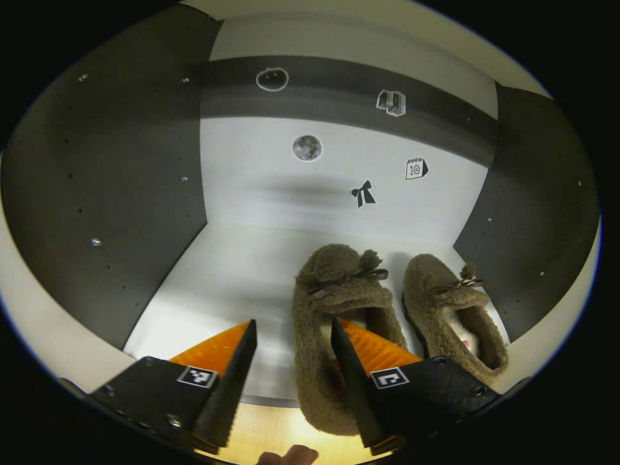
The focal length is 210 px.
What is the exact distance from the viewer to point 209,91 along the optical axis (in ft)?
0.595

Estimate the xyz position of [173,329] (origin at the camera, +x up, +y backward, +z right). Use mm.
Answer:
(-112, -154, -137)

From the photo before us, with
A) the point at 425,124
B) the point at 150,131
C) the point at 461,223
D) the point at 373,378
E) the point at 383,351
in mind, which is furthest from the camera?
the point at 461,223

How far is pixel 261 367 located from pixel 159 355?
0.102m

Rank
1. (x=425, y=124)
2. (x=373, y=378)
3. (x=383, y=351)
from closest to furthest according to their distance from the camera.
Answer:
1. (x=373, y=378)
2. (x=383, y=351)
3. (x=425, y=124)

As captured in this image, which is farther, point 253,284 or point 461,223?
point 461,223

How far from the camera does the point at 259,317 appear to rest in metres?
0.194

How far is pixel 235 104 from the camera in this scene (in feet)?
0.653

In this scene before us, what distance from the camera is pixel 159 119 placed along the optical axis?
5.50 inches

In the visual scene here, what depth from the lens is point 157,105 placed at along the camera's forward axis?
0.417 feet

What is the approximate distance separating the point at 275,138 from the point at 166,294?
256mm

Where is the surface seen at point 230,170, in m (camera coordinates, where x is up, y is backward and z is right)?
(0.100, -0.264, -0.110)

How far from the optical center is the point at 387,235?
1.099 feet

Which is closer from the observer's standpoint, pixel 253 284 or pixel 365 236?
pixel 253 284

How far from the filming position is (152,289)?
0.180 m

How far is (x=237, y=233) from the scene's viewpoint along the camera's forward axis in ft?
1.025

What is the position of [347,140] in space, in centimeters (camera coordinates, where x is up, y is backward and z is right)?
(13.4, -23.9, 4.9)

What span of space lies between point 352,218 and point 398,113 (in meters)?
0.190

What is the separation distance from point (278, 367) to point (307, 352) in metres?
0.065

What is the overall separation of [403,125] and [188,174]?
29.7 cm

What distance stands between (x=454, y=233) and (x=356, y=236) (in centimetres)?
20.8

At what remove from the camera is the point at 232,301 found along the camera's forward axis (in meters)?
0.206

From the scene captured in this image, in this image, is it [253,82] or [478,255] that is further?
[478,255]
